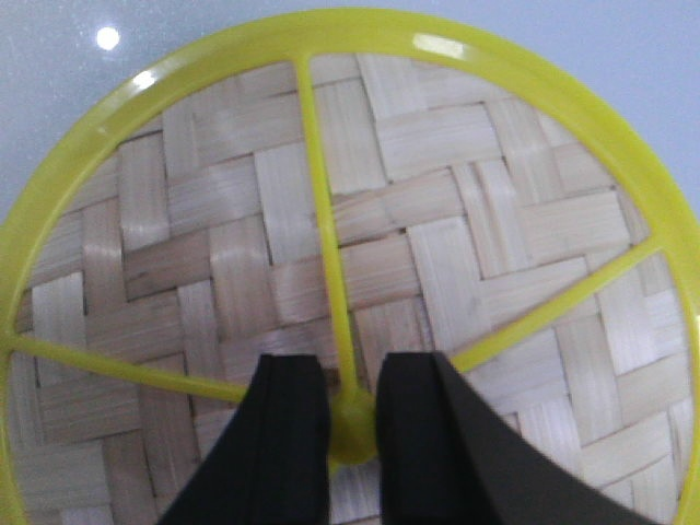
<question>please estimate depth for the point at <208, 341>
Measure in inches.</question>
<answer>Looks like 5.4in.</answer>
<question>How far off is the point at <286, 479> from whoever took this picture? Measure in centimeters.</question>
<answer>7.8cm from the camera.</answer>
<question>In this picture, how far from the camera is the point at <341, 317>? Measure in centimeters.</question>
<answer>Somewhere near 13.3cm.</answer>
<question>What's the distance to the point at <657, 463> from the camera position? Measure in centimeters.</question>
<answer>Estimated at 14.9cm.</answer>
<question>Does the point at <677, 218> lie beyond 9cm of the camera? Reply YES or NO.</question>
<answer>YES</answer>
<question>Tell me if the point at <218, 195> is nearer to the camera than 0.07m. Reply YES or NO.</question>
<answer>NO</answer>
